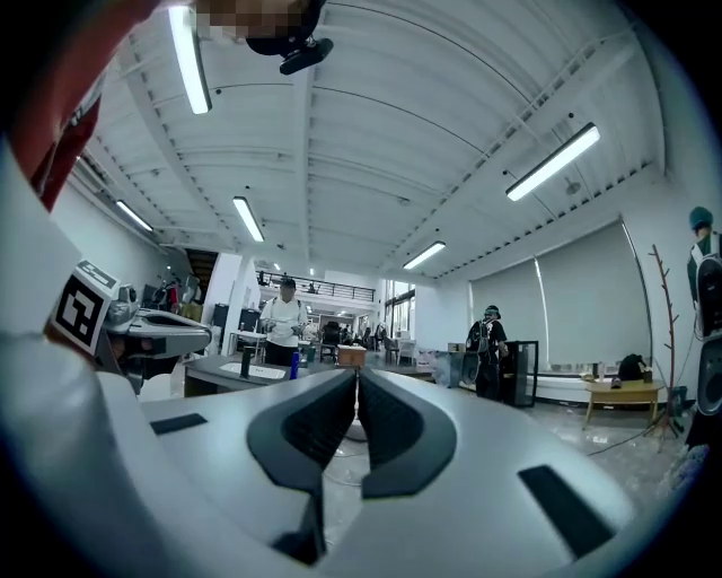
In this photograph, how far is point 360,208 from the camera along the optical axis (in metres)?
2.458

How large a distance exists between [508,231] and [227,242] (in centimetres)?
566.7

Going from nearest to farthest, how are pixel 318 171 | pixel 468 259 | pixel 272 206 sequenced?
pixel 318 171
pixel 272 206
pixel 468 259

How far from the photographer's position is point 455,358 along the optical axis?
10.598ft

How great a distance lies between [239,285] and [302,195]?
3016 millimetres

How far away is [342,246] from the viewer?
11.886 feet

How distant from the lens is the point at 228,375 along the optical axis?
733 millimetres

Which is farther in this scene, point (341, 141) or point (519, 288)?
point (519, 288)

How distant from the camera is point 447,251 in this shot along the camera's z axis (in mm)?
3365

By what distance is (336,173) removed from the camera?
1872 mm

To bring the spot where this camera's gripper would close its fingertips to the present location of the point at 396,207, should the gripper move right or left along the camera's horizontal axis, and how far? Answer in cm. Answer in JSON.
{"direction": "right", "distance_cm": 52.6}

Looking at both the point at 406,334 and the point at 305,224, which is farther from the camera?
the point at 406,334

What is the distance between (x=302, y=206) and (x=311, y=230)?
36.39 inches

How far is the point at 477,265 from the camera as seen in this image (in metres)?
3.524

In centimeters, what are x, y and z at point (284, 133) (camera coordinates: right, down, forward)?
(-79.5, -158.4, 134.8)

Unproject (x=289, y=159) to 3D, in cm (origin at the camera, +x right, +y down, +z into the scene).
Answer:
(-84.6, -148.3, 166.5)

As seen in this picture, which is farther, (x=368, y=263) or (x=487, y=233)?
(x=368, y=263)

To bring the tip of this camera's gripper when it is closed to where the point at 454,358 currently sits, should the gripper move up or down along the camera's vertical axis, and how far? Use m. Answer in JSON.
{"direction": "down", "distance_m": 1.509}

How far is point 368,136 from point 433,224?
1.646 meters

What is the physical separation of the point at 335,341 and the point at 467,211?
4310mm

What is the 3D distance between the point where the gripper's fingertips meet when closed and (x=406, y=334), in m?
5.256

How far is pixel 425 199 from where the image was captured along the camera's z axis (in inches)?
83.41

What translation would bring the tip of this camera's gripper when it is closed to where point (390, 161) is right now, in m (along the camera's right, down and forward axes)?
(0.341, -1.439, 1.557)

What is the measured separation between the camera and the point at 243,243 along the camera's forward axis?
362.7 cm

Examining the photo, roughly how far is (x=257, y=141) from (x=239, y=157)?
0.381 meters

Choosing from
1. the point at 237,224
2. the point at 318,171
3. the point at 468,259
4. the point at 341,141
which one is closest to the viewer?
the point at 341,141

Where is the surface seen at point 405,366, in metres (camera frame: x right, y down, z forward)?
(1.203, 2.191, 4.306)
